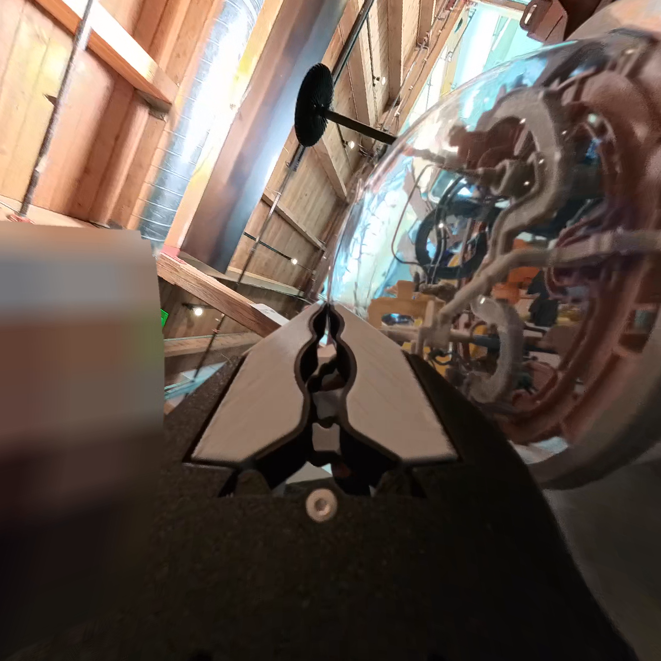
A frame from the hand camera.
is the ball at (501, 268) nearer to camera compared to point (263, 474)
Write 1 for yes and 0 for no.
0
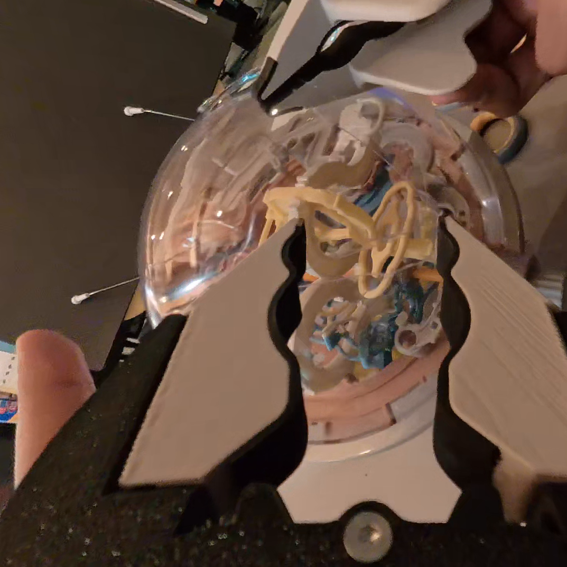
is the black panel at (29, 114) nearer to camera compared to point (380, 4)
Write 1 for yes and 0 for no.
0
